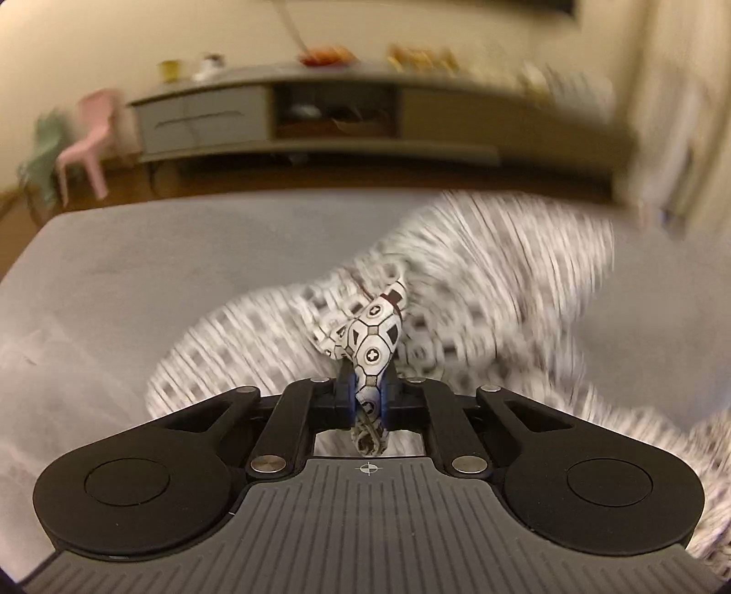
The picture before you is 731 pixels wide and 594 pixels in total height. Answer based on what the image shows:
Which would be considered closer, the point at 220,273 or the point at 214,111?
the point at 220,273

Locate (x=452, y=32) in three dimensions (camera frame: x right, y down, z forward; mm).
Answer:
(350, -1150, 1185)

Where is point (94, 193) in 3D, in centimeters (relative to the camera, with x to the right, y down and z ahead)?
(-148.6, -50.6, 130.6)

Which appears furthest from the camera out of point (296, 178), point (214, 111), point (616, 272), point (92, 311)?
point (296, 178)

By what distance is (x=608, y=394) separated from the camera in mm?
218

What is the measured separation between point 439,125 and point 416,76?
27.5 centimetres

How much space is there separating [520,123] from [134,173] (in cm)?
192.7

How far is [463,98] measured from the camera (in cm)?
111.8

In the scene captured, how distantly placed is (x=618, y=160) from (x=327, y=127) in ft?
4.473

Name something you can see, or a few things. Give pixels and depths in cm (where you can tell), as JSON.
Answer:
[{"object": "patterned garment", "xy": [480, 283]}, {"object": "grey table", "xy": [137, 283], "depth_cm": 27.1}]

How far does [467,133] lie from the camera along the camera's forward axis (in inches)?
47.60

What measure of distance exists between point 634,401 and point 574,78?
179.1 centimetres

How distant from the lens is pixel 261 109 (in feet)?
3.673

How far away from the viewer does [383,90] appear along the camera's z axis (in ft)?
4.200

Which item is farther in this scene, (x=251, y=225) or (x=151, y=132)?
(x=151, y=132)

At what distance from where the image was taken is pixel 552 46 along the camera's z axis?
118.3cm

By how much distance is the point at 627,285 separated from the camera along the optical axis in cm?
31.9

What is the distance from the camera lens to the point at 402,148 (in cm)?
125.7
